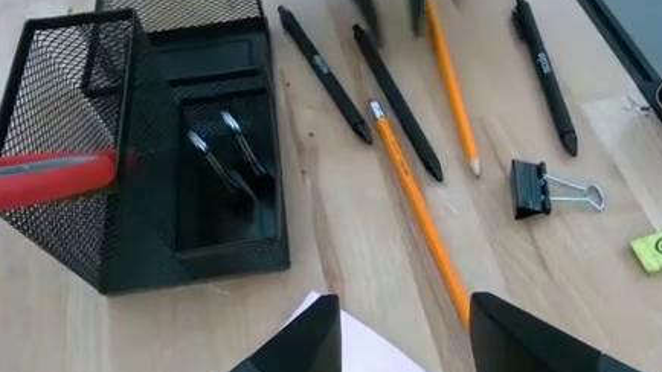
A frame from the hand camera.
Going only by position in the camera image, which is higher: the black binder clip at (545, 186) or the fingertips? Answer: the black binder clip at (545, 186)
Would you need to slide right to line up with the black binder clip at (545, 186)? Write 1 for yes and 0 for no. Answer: 1
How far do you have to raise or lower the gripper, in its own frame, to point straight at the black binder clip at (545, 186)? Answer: 2.0 cm down
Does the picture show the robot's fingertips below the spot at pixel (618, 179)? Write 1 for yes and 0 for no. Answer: 1
